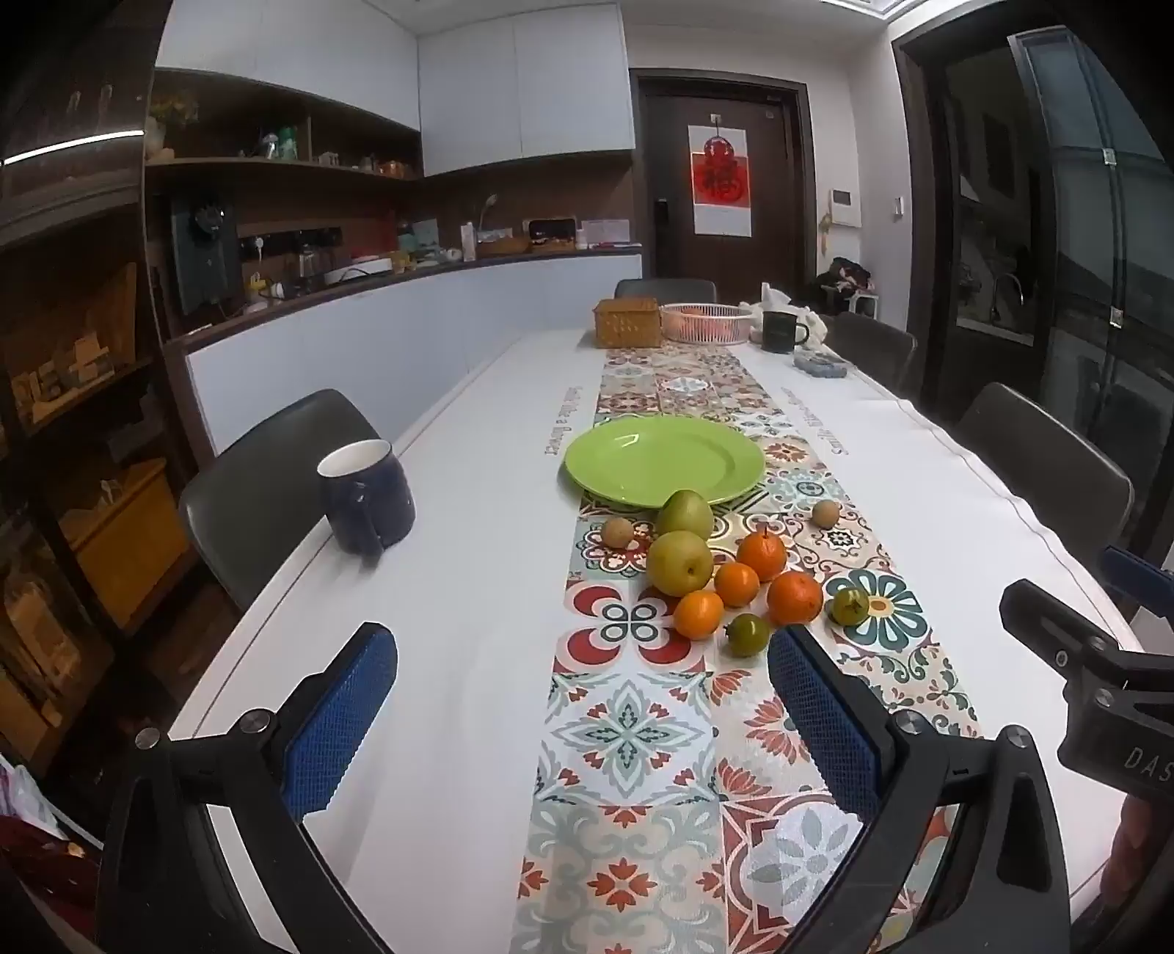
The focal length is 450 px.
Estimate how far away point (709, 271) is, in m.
2.244
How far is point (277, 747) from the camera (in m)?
0.057
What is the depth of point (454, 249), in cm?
198.4
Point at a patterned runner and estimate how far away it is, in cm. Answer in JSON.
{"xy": [687, 823], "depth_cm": 18.4}
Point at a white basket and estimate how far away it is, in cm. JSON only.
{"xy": [687, 323], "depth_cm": 104.5}
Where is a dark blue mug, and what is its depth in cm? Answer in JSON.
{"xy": [368, 505], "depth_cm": 36.8}
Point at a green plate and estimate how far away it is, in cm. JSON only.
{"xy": [637, 461], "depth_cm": 51.1}
